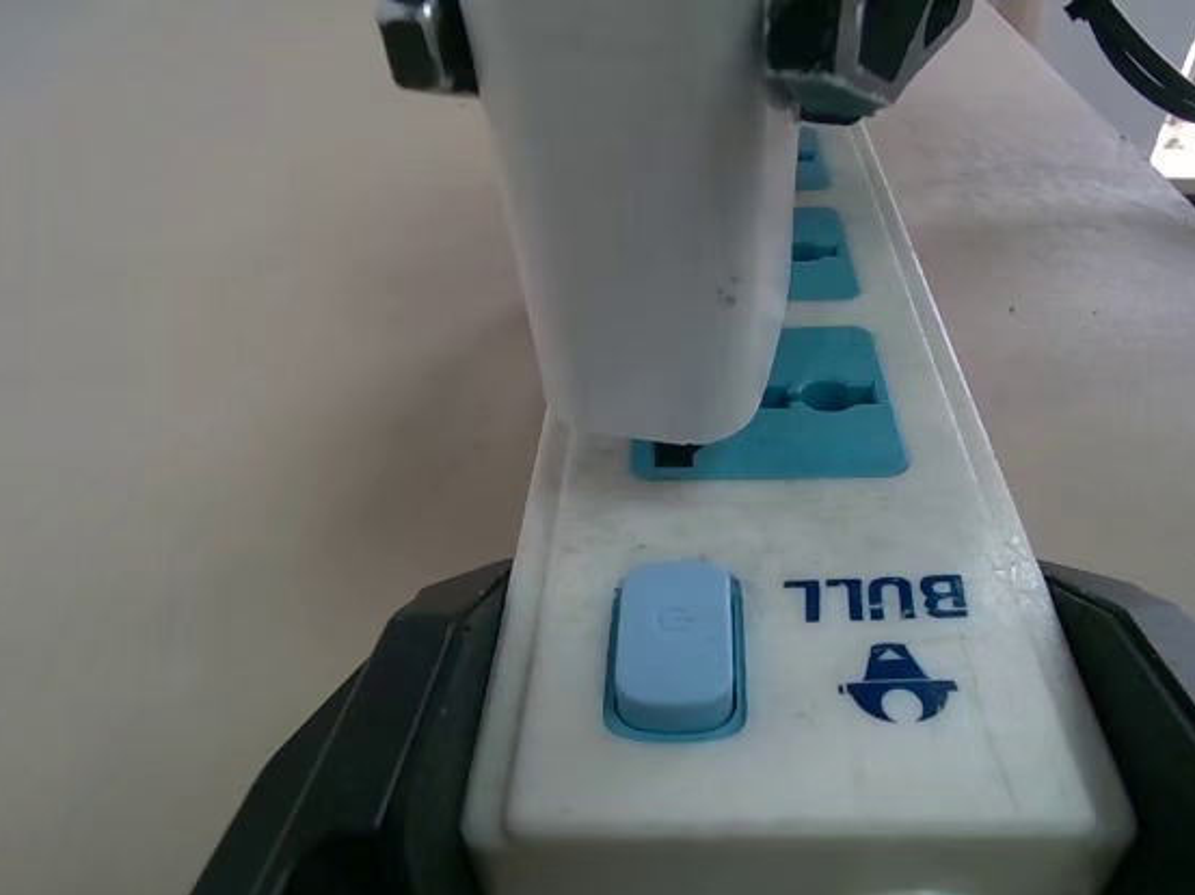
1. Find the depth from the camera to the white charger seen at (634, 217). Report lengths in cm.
about 7.2 cm
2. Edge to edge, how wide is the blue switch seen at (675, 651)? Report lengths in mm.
about 12 mm
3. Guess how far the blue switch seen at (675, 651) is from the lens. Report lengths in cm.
about 7.9 cm
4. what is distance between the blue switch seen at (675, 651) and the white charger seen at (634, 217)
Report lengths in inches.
about 1.5 in
